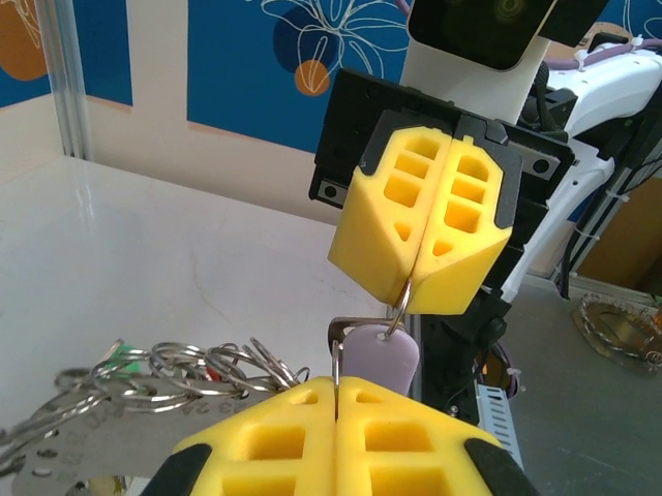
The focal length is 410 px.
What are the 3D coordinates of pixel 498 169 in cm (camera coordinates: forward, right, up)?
(13.4, 5.5, 2.6)

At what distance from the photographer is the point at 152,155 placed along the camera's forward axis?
0.834 m

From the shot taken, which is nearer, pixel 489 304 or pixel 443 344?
pixel 489 304

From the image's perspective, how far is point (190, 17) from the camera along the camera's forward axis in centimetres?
68.4

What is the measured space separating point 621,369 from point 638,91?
46.4cm

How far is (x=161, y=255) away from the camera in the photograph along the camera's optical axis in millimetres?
639

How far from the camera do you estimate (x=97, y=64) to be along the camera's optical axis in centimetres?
75.3

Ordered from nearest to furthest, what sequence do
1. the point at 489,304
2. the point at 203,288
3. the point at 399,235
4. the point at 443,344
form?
1. the point at 399,235
2. the point at 489,304
3. the point at 443,344
4. the point at 203,288

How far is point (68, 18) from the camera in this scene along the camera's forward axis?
0.707 metres

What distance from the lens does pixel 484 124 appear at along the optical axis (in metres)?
0.149

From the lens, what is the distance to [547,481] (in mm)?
460

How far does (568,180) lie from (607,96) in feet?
0.380

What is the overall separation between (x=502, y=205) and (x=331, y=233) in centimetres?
66.7

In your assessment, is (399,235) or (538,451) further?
(538,451)

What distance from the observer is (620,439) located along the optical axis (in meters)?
0.526

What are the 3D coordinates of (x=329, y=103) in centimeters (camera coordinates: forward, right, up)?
(16.4, -0.1, 5.8)

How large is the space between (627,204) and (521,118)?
0.733 m
